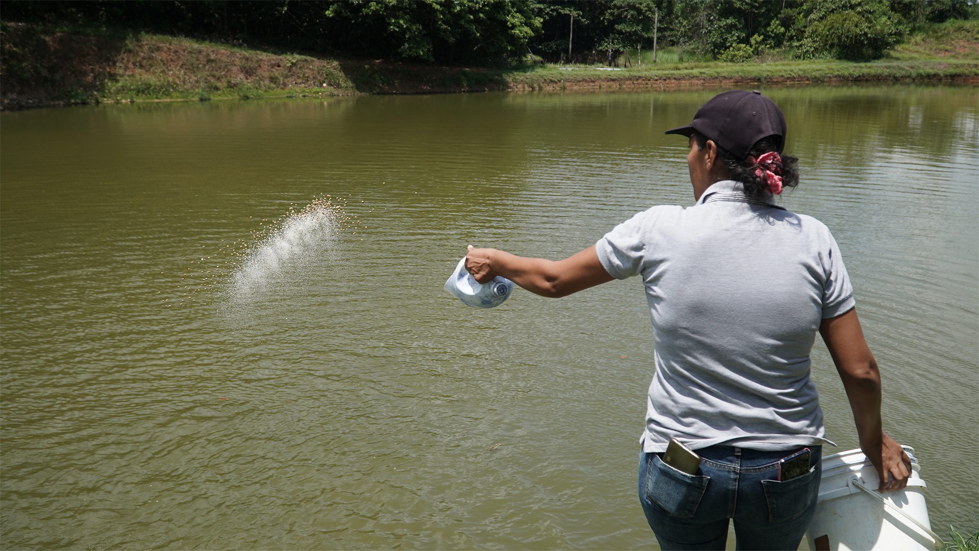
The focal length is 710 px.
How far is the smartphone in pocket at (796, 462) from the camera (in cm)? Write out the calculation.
Edges: (778, 472), (811, 457)
Physical size ≈ 8.7 cm
Apparent size = √((811 − 778)² + (472 − 457)²) = 36 px
Depth = focal length × physical size ÷ apparent size = 710 × 8.7 ÷ 36 = 171.6 cm
